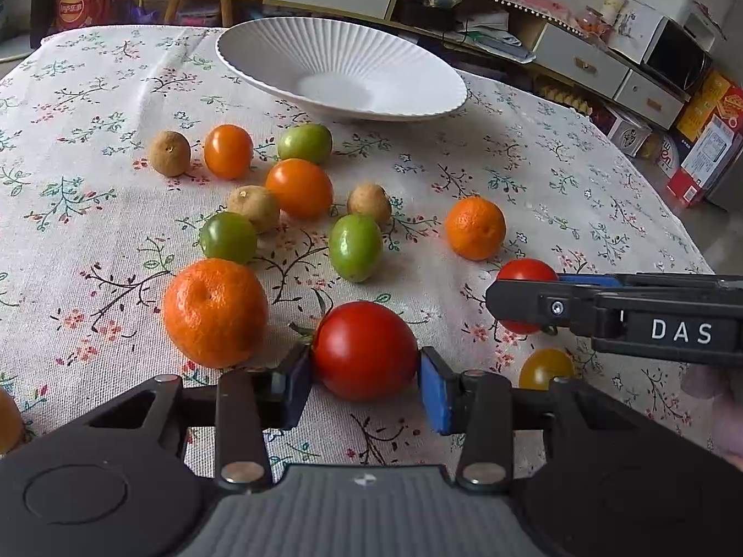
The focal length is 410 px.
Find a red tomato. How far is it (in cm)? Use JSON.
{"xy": [366, 355], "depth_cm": 13.2}
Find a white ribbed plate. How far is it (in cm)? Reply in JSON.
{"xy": [338, 69], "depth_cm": 35.1}
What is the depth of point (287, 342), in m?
0.170
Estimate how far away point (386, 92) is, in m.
0.339
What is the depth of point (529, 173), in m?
0.342
